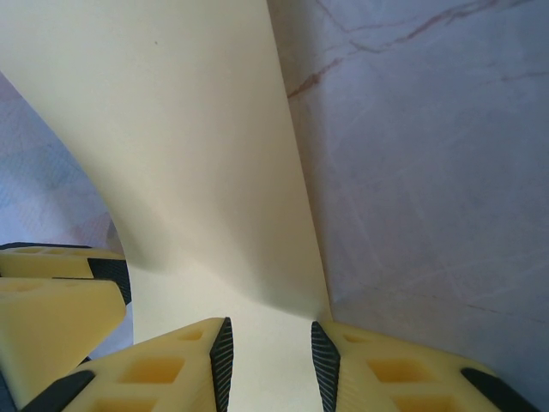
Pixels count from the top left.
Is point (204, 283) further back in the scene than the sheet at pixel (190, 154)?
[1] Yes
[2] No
1

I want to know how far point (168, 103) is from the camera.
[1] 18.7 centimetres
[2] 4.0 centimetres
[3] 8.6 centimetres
3

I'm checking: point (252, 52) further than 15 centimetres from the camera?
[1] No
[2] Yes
1

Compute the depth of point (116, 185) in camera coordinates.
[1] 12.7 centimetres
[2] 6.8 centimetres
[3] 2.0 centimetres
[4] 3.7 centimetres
1

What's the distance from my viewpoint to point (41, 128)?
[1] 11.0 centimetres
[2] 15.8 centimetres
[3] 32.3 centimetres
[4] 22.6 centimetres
2

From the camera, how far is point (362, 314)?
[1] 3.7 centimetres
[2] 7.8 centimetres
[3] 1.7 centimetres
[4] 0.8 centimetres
2

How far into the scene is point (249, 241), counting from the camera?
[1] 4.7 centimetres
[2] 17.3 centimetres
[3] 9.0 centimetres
3

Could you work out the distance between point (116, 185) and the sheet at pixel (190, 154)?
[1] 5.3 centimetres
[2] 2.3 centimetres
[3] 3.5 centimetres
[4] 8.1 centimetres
1

